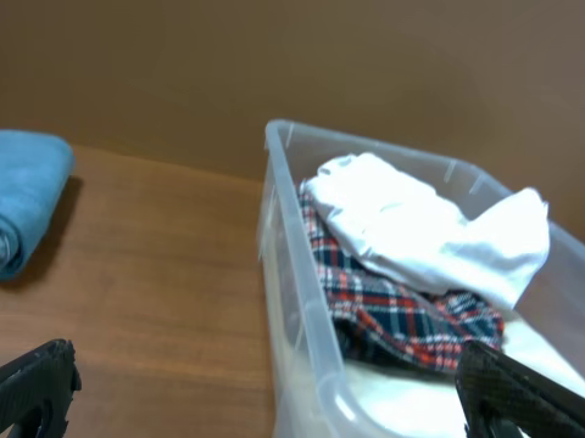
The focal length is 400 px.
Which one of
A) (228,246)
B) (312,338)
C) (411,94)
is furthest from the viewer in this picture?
(411,94)

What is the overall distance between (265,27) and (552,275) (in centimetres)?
43.4

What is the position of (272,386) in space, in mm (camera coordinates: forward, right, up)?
(301, -16, -128)

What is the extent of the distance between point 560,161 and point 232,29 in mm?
561

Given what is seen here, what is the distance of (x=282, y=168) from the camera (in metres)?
0.335

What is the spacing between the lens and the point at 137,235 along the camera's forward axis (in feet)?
1.381

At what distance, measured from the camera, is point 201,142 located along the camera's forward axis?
588mm

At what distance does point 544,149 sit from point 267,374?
594 mm

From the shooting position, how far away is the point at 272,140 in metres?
0.398

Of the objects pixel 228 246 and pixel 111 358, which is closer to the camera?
pixel 111 358

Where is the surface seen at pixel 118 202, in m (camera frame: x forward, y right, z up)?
(0.466, -0.210, 0.020)

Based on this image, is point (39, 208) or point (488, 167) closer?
point (39, 208)

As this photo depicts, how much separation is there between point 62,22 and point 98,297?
38.0 cm

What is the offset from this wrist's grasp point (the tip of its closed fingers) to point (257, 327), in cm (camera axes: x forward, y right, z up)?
(25.7, -2.5, -6.3)

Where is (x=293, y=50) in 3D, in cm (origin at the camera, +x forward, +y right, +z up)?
(53.6, 0.0, 22.9)

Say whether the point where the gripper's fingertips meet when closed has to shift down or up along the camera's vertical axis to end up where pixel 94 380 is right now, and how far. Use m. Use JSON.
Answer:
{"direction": "down", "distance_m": 0.078}

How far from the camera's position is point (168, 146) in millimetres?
585

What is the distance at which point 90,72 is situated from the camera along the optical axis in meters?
0.521

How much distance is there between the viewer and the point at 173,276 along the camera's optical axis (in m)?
0.379

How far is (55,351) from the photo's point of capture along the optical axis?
3.30 inches

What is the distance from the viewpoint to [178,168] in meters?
0.592

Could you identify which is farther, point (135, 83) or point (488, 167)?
point (488, 167)

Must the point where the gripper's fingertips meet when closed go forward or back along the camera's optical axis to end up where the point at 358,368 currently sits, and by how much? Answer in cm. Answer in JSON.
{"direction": "forward", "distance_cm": 19.5}

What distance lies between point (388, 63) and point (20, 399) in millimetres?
578

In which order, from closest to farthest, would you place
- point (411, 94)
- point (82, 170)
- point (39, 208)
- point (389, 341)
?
1. point (389, 341)
2. point (39, 208)
3. point (82, 170)
4. point (411, 94)

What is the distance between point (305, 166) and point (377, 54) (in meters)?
0.203

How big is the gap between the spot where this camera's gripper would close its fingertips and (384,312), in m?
0.221
